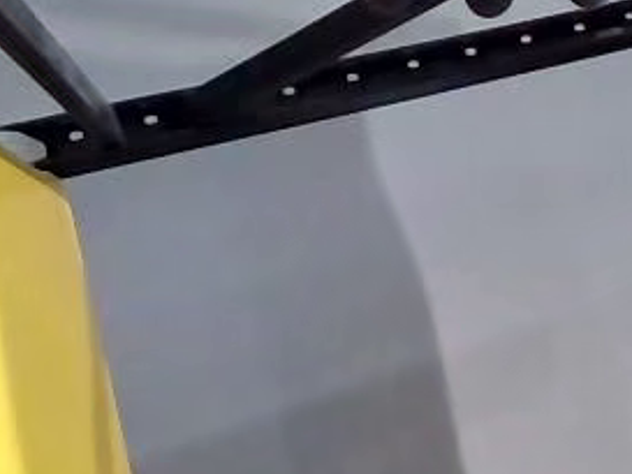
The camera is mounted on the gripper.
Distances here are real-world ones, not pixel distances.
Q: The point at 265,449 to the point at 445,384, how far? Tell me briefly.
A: Around 20.8cm.
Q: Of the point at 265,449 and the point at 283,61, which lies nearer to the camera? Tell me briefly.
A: The point at 283,61 is in front.
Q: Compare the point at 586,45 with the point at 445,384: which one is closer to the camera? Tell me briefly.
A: The point at 586,45 sits closer.
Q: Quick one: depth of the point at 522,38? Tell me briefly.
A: The camera is 61.9cm from the point at 522,38.
